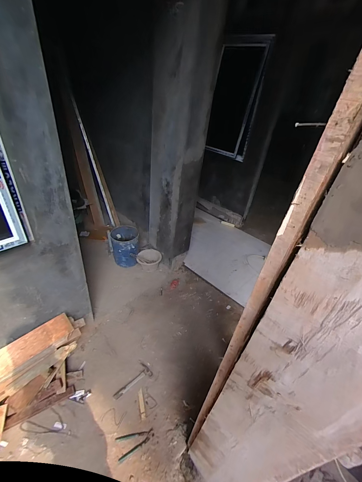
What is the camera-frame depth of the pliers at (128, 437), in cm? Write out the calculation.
Opposite edges: (115, 440), (153, 430)
Physical size across the line of sight: about 22.8 cm
Apparent size = sqrt((153 - 115)^2 + (440 - 430)^2) = 39 px
Focal length: about 230 px
Depth = focal length * physical size / apparent size = 230 * 22.8 / 39 = 134.5 cm
